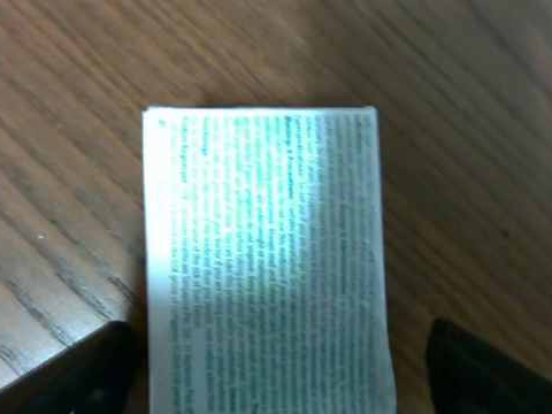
Let me know the depth of the surface at <367, 73>. 112mm
What distance is the surface at <109, 375> from the camera at? 82mm
How far away does the surface at <137, 350> sit from the point where this was shot? 97mm
